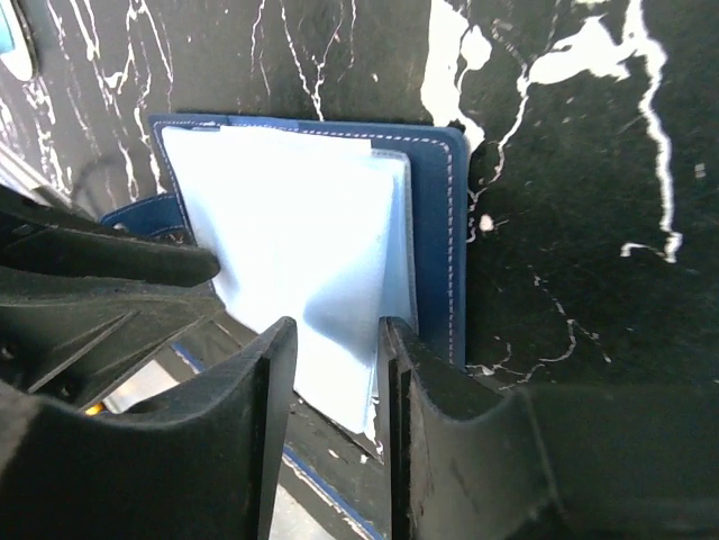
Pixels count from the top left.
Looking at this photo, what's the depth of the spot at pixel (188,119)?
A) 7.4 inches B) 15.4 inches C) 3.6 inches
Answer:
A
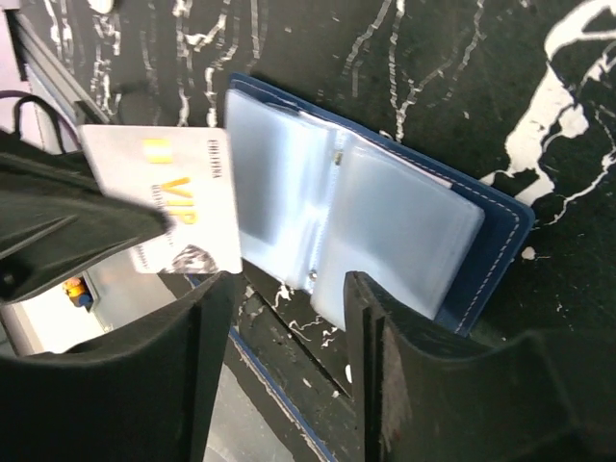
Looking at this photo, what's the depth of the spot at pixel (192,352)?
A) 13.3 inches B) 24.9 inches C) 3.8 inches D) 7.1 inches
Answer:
C
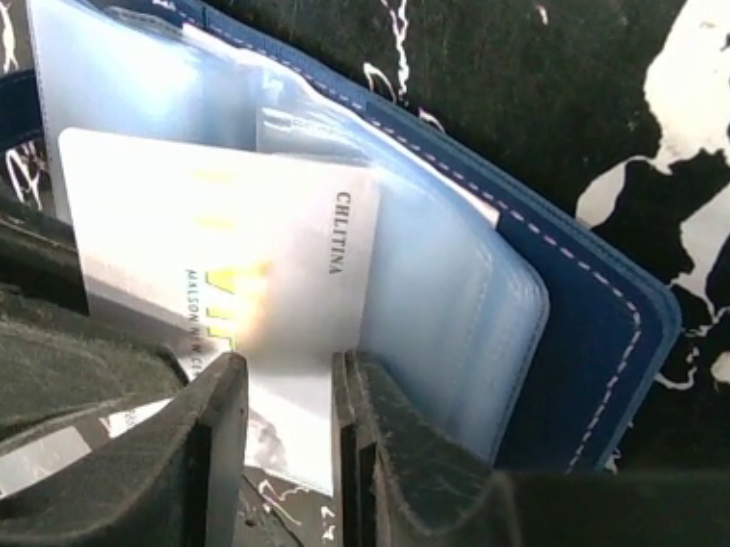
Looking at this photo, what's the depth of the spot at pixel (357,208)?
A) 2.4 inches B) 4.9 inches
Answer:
B
